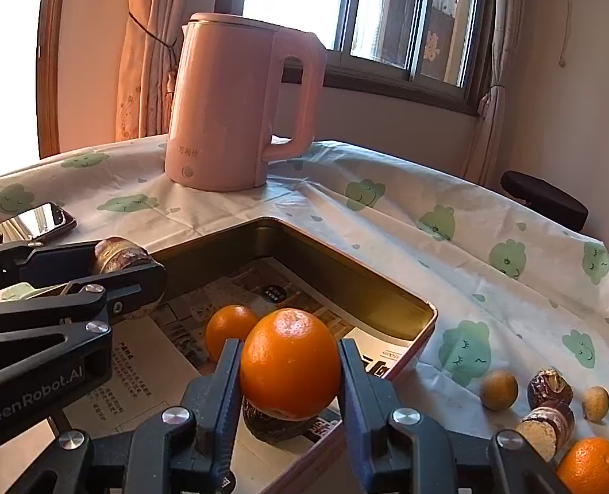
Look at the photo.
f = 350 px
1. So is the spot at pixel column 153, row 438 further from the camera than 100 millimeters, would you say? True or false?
false
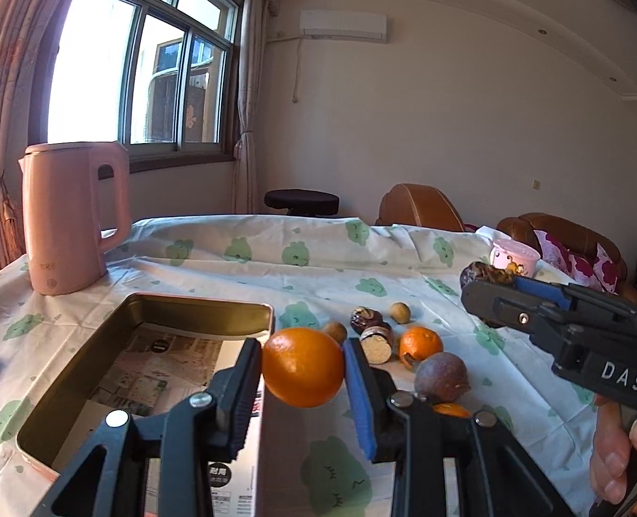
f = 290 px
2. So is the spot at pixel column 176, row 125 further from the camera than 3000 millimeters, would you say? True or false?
false
